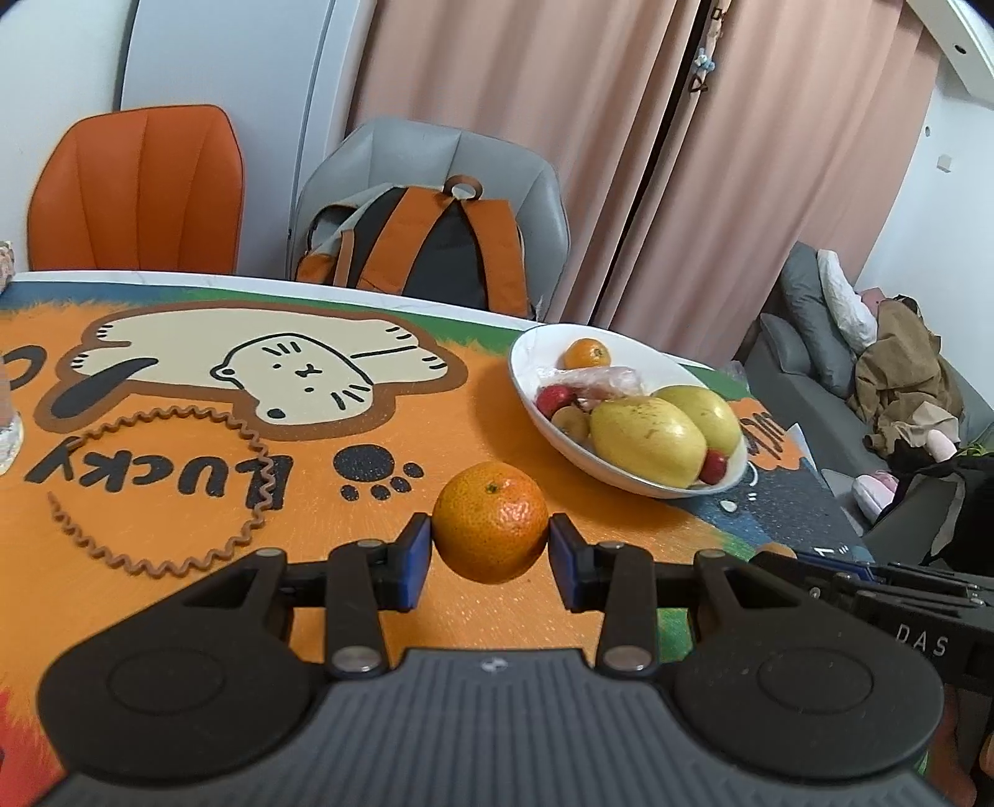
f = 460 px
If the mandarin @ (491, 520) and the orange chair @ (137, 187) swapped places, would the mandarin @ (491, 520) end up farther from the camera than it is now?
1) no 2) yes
2
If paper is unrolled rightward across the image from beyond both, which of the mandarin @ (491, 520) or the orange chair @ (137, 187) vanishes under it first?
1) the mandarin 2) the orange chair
2
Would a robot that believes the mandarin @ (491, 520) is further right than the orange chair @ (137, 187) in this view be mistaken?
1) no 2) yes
1
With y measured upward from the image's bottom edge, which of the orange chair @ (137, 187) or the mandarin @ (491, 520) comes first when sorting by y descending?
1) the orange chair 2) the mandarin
1
